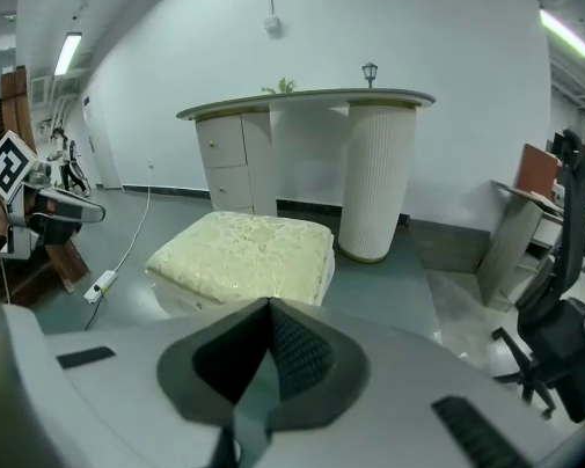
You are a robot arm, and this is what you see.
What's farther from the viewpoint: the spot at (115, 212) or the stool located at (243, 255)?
the spot at (115, 212)
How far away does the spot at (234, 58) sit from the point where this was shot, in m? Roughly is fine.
0.81 metres
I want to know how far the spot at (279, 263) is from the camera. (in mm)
284 millimetres
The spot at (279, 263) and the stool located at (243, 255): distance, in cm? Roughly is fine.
7 centimetres
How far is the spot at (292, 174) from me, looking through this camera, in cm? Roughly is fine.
118 centimetres
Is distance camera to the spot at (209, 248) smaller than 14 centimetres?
no
